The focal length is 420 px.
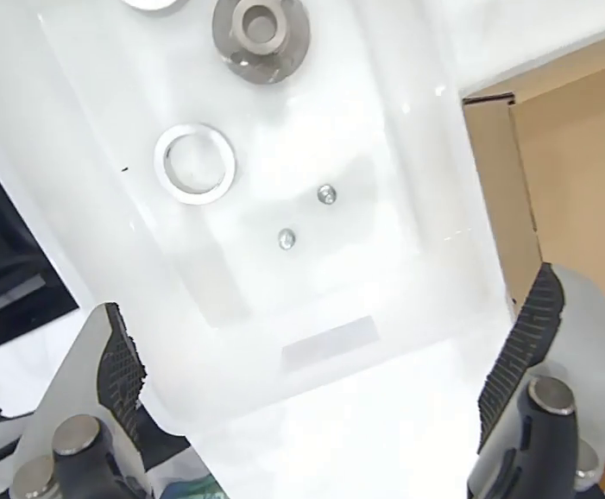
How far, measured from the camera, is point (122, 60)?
0.855 ft

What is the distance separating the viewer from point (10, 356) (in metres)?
0.685

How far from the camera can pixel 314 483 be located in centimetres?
36.2

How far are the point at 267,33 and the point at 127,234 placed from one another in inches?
6.20

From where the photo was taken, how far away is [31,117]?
0.269 meters

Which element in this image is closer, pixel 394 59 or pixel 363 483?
pixel 394 59

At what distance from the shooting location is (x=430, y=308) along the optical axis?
315 mm

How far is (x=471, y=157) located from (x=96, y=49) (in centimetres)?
24.4

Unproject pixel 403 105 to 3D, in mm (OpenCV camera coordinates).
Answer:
(63, -93, 271)

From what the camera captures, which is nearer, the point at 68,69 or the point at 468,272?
the point at 68,69

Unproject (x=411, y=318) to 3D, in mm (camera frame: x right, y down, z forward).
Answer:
(82, 56, 317)

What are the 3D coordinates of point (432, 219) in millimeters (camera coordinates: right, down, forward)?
(91, -21, 294)

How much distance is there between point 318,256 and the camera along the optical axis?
0.982 feet

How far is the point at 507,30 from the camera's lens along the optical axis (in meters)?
0.258

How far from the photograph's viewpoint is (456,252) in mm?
302

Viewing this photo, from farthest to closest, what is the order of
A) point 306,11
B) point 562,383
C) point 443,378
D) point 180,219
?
point 443,378
point 180,219
point 306,11
point 562,383

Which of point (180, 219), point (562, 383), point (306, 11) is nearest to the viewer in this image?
point (562, 383)

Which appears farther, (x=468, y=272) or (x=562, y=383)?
(x=468, y=272)

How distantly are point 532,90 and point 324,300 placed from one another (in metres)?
0.191

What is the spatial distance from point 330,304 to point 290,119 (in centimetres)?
13.4

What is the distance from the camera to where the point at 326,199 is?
0.938 feet

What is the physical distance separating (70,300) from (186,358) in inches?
18.39

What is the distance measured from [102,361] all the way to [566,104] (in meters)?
0.311
